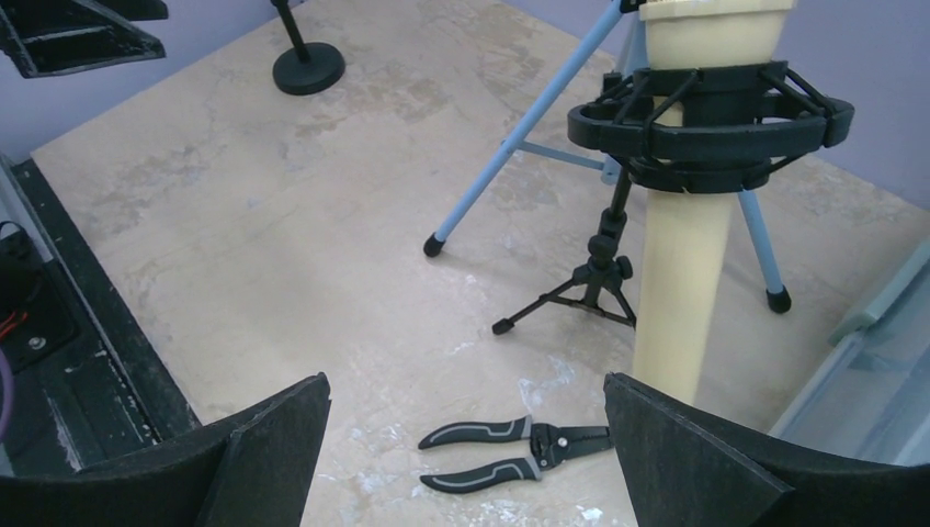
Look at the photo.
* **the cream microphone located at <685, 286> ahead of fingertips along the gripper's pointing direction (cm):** 5.9
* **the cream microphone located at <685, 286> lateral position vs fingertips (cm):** 9.3 to the right
